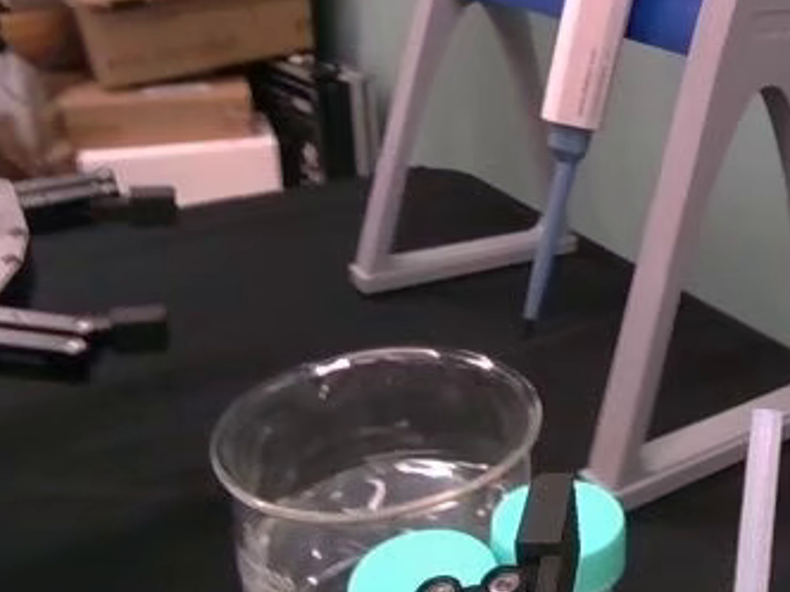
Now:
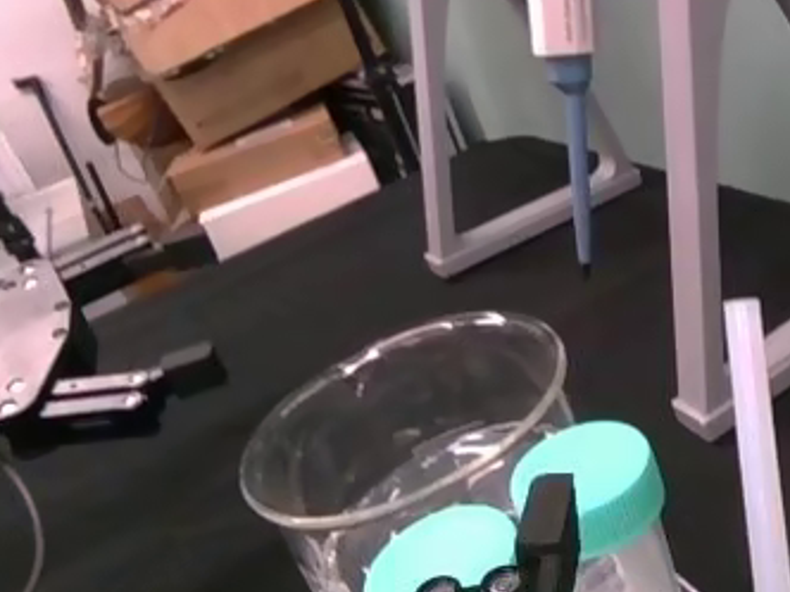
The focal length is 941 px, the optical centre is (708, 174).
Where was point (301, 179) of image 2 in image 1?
[201, 146]
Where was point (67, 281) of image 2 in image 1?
[27, 209]
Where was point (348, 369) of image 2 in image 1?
[318, 371]
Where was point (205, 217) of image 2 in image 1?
[86, 157]
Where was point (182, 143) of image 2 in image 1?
[81, 75]
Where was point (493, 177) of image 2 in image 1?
[429, 206]
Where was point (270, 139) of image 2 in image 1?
[181, 97]
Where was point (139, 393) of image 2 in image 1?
[82, 340]
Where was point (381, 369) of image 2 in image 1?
[349, 379]
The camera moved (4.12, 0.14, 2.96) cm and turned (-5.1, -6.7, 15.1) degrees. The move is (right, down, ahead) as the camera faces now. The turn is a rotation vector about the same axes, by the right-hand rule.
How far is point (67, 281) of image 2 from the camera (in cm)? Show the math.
In image 1: (27, 209)
Lens distortion: too large to triangulate
Depth ≈ 39.9 cm
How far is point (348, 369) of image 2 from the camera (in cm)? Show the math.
In image 1: (318, 371)
Lens distortion: small
With the camera's turn undone = (318, 371) rotated by (5.1, 6.7, -15.1) degrees = (496, 355)
Parallax in x = 496 - 348 = 148 px
Pixels from centre = 496 - 708 = -212 px
Depth = (focal length * move right - pixels from centre * move ahead) / parallax = (941 * 4.12 - (-212) * 2.96) / 148 = (3876.92 - (-627.52)) / 148 = 4504.44 / 148 = 30.4 cm
